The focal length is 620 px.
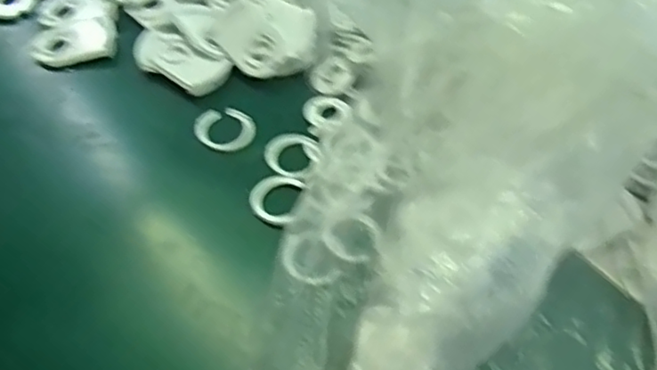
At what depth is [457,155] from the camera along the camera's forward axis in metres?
0.509

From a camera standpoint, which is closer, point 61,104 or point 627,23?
point 627,23

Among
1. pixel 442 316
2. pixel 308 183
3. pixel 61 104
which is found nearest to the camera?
pixel 442 316

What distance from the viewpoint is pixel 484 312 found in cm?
44.9

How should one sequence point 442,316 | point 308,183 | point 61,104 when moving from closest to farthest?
point 442,316 < point 308,183 < point 61,104

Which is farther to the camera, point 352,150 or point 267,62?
point 267,62

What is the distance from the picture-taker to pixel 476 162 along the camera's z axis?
1.626 feet

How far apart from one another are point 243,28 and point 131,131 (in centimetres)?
15.7

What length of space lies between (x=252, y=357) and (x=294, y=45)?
0.334m

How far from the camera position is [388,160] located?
56.9 centimetres

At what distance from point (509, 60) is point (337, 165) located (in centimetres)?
17.7

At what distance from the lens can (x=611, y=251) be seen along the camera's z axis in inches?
21.51

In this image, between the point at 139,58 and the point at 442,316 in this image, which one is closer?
the point at 442,316

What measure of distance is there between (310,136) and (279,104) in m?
0.059

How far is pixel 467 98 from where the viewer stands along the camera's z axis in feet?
1.692

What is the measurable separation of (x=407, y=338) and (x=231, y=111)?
29.9cm

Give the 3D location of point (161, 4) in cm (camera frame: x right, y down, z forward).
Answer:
(-19.5, -21.1, 72.7)

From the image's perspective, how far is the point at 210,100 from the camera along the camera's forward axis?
64.8cm

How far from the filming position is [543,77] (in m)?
0.484

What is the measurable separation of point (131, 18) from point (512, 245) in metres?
0.496

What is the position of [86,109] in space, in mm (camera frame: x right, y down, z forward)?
(-247, -77, 637)

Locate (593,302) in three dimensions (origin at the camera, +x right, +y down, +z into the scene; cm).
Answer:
(21.7, 9.6, 50.9)

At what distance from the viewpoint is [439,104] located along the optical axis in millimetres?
532
